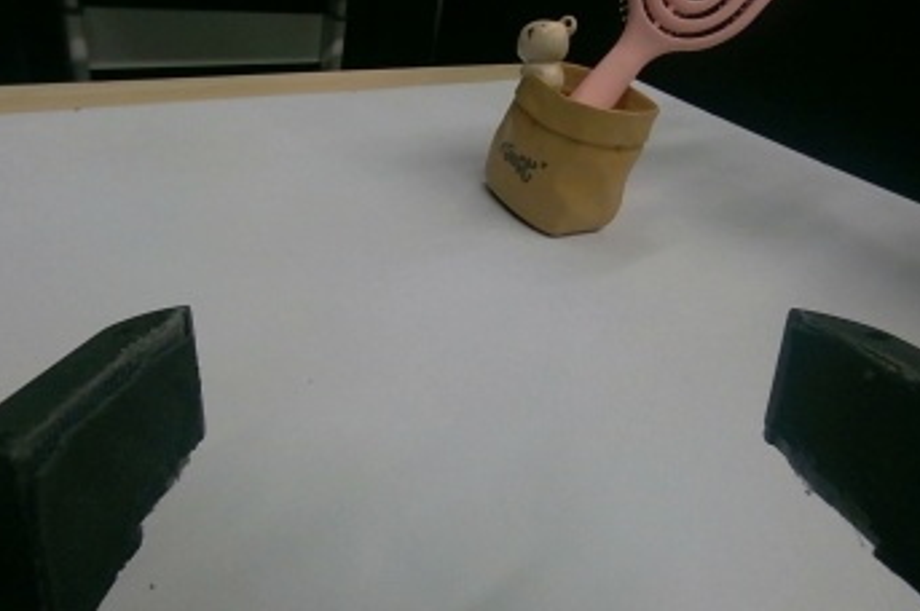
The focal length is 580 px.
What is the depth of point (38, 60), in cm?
134.6
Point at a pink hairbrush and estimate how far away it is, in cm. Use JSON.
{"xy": [693, 4], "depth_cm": 29.5}
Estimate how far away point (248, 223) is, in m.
0.282
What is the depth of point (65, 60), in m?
1.397
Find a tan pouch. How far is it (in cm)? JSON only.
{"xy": [564, 151], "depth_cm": 30.5}
